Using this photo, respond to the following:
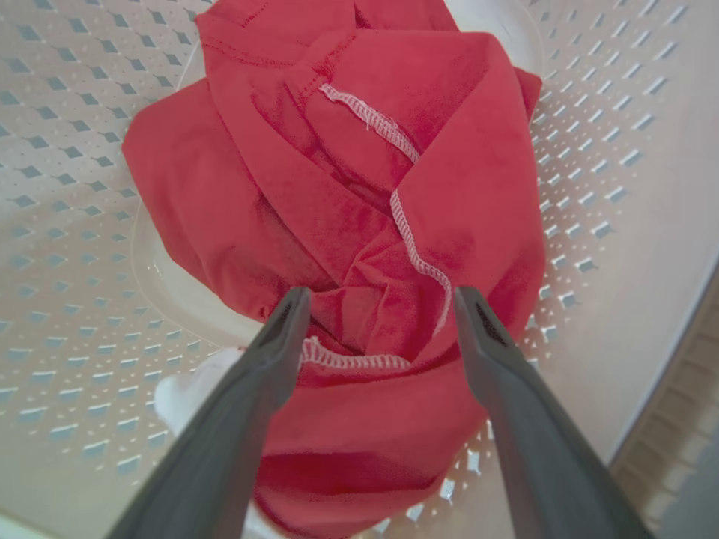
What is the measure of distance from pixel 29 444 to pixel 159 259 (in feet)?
0.460

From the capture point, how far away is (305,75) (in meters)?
0.176

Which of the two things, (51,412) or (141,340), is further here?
(141,340)

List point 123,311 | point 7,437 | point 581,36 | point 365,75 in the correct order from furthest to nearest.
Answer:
point 123,311 → point 365,75 → point 581,36 → point 7,437

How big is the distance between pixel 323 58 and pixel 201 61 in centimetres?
9.6

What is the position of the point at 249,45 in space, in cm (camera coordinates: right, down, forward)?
(-5.3, -10.9, 18.1)

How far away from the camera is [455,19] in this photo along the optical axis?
0.644 feet

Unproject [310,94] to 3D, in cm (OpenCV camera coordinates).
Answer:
(-2.2, -8.1, 17.4)

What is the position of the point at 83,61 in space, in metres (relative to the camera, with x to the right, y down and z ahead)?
(-0.128, -0.097, 0.174)

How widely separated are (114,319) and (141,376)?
0.151ft

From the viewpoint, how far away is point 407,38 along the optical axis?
17.2cm

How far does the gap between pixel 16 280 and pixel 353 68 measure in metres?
0.181

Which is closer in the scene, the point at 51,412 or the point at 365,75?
the point at 51,412

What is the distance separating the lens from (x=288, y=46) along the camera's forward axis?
17.8cm

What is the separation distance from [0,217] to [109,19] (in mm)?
104

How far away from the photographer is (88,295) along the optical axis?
196mm

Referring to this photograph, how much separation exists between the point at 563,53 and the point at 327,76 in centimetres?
10.4

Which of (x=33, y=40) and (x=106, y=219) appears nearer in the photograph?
(x=33, y=40)

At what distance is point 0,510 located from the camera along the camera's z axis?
0.100 m

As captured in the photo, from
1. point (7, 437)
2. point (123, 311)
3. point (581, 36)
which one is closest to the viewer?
point (7, 437)

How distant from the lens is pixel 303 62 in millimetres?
177

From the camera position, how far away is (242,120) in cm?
17.3

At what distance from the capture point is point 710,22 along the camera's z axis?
0.284 ft
